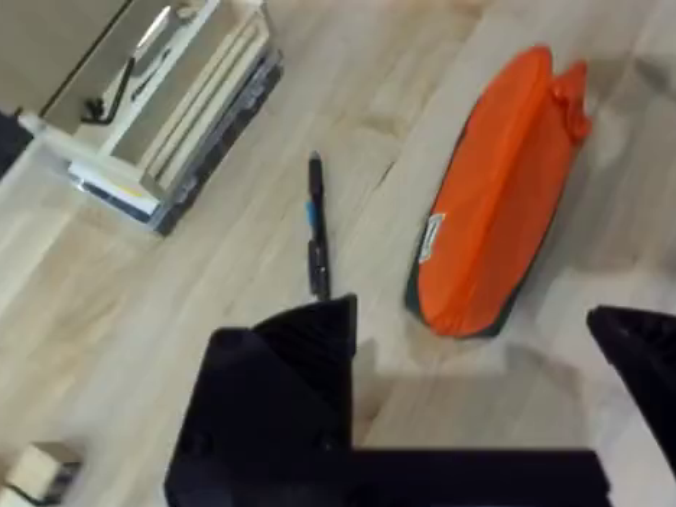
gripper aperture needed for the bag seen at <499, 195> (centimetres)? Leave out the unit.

8.2

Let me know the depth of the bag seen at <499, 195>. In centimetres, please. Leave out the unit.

32.7

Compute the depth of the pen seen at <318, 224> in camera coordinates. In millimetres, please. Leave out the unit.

427

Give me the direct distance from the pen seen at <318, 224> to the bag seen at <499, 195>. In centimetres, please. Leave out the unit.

15.6

